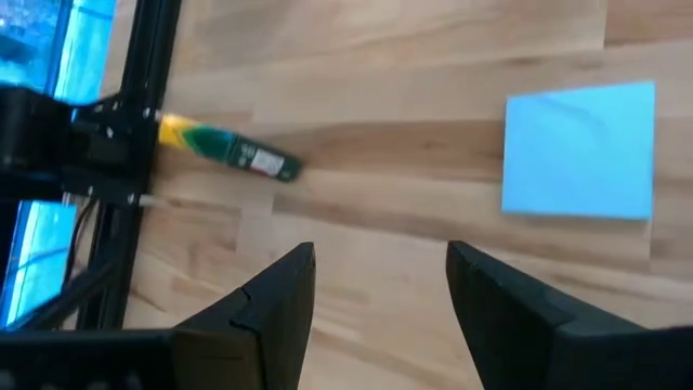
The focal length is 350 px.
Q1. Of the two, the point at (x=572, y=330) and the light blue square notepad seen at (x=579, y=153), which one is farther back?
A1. Farther: the light blue square notepad seen at (x=579, y=153)

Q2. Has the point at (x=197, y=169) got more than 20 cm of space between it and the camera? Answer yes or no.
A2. yes

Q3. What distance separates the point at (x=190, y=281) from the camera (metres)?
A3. Its depth is about 0.380 m.

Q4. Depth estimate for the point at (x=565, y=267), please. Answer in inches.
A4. Maybe 8.1 in.

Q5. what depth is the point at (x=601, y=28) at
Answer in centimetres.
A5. Maybe 21.2 cm.

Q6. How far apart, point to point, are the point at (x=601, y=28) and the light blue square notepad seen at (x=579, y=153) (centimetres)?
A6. About 7.9 cm, straight-line.

